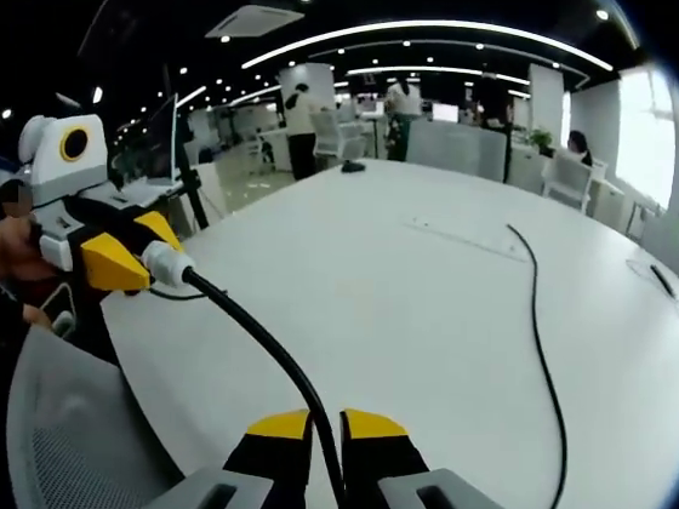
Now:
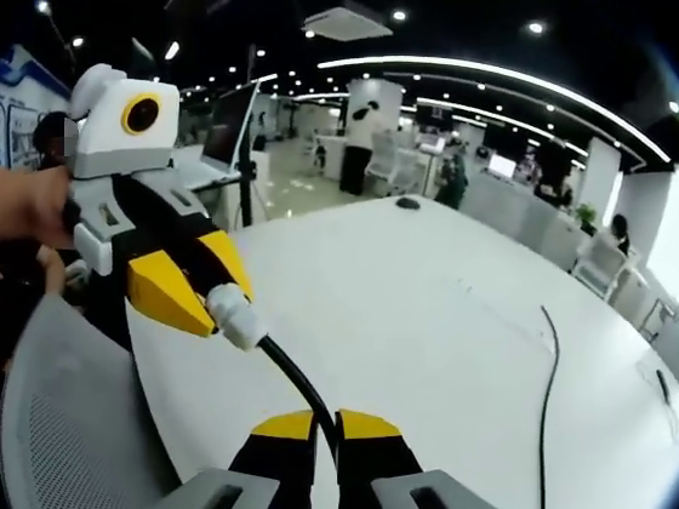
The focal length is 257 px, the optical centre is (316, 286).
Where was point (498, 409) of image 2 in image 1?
[485, 324]
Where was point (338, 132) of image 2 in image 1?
[280, 125]
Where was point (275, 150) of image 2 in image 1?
[223, 159]
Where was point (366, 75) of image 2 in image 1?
[292, 63]
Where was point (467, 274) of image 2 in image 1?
[423, 213]
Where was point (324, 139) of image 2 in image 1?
[267, 135]
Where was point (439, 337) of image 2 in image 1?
[403, 273]
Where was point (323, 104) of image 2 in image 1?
[258, 103]
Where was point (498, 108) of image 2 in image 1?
[429, 60]
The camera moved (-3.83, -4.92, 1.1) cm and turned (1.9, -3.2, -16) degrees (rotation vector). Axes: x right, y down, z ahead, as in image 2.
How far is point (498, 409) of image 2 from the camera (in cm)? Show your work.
Same point in image 1: (485, 324)
Lens distortion: too large to triangulate
Depth ≈ 26.3 cm
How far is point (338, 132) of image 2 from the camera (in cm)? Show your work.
Same point in image 1: (280, 125)
Lens distortion: too large to triangulate
Depth ≈ 485.1 cm
